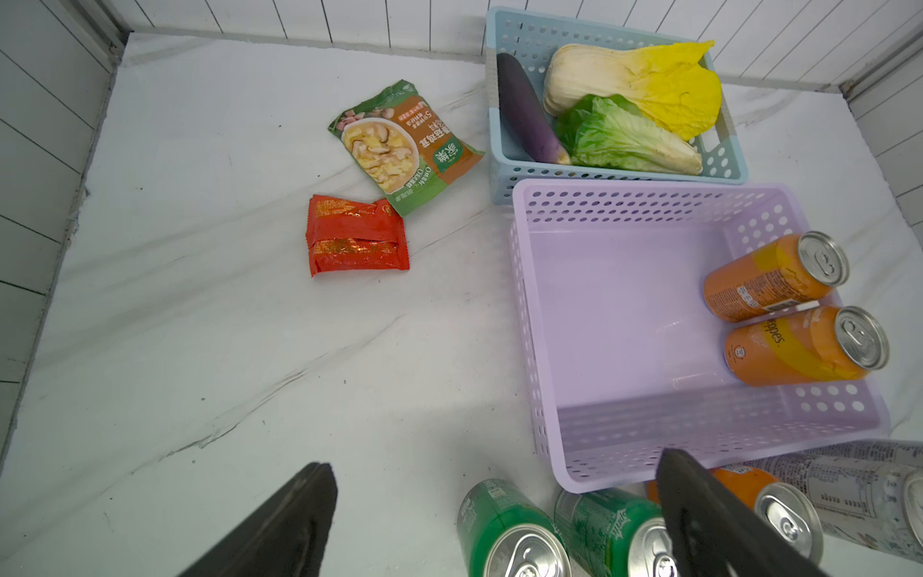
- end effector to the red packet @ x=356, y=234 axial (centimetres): 25
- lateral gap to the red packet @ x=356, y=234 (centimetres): 12 to the left
